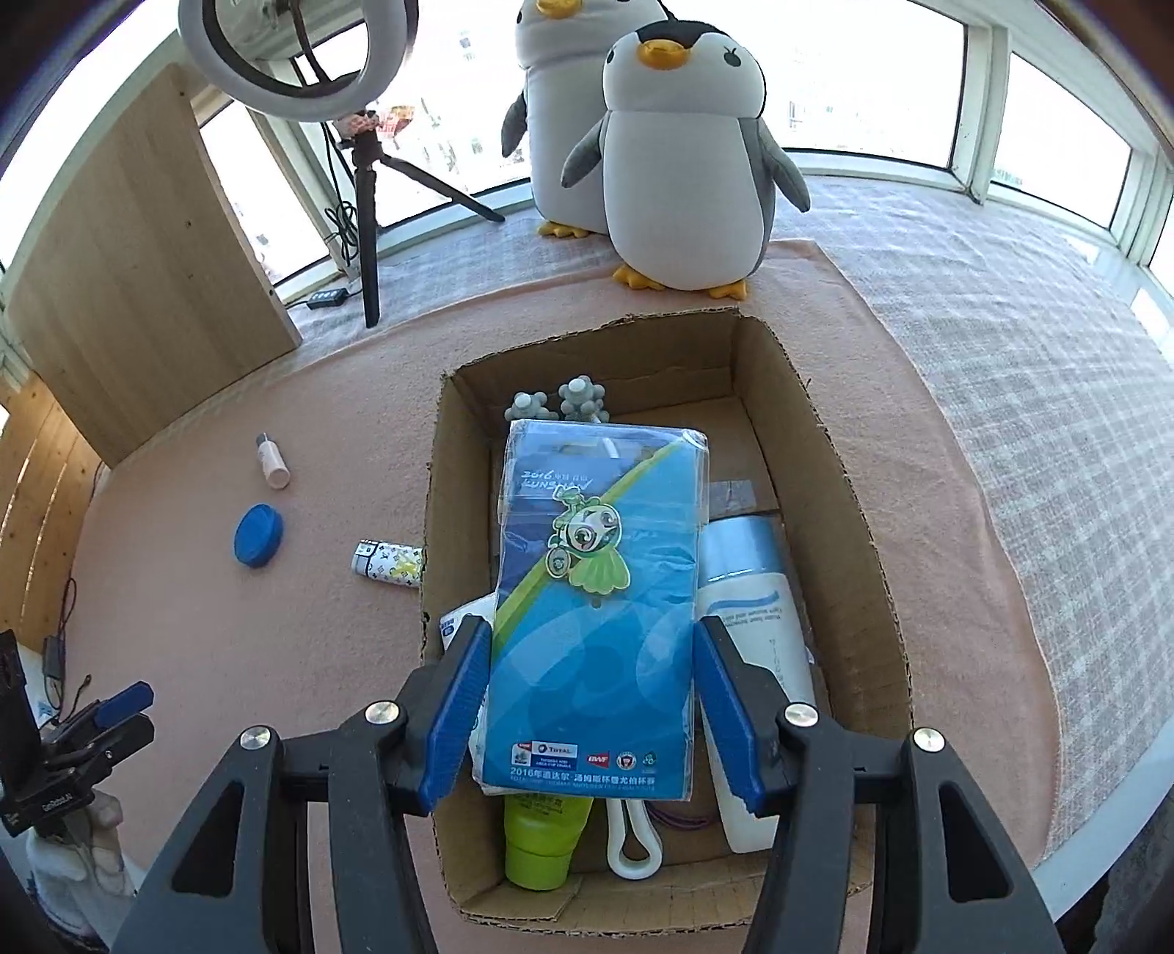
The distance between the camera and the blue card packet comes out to 12.5 cm.
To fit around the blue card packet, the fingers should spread 5.3 cm.
